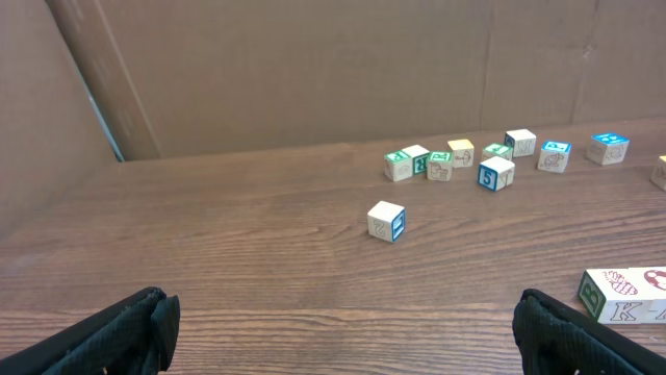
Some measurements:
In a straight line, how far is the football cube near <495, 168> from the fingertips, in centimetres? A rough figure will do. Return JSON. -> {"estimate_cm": 38}
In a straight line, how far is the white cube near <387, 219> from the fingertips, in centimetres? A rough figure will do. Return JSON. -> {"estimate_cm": 26}
